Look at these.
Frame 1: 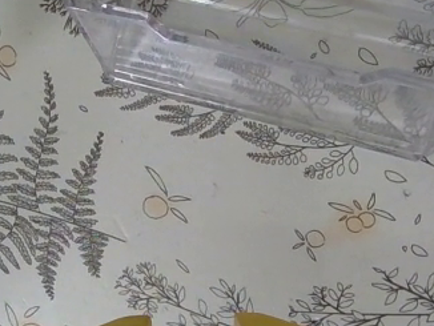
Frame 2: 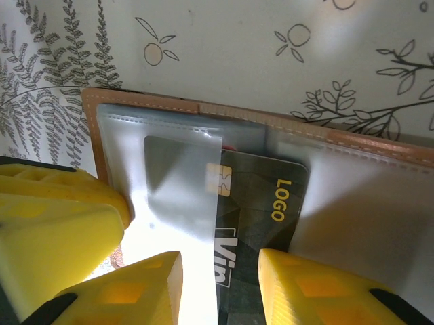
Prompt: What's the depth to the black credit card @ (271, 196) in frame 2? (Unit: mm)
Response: 87

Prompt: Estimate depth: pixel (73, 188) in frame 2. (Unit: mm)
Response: 109

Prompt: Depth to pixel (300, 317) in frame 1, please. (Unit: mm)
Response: 170

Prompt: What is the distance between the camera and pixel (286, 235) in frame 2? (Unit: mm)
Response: 90

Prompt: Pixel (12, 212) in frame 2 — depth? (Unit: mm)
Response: 83

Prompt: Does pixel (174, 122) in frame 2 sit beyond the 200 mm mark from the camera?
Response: No.

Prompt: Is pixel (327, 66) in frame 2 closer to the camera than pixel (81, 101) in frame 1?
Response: Yes.

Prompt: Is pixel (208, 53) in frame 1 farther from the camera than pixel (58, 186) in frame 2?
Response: Yes.

